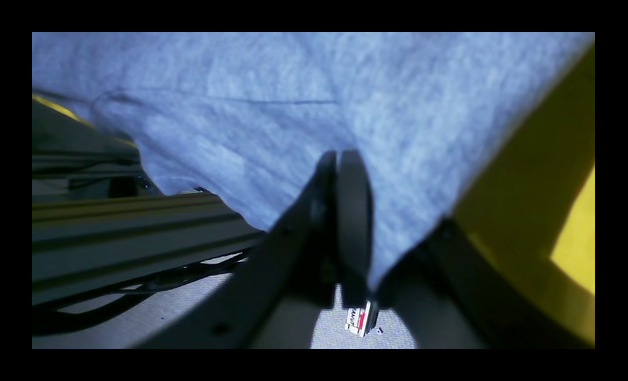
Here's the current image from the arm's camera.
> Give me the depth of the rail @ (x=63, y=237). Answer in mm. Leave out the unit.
309
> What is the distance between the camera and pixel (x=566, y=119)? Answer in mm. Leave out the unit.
151
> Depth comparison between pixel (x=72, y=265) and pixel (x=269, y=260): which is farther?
pixel (x=72, y=265)
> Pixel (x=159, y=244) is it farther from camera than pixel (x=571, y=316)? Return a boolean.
True
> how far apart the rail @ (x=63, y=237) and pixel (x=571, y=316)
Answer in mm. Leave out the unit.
343
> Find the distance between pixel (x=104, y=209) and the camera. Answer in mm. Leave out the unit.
350
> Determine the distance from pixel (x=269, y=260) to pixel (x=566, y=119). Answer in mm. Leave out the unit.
148
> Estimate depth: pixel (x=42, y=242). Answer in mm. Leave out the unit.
297
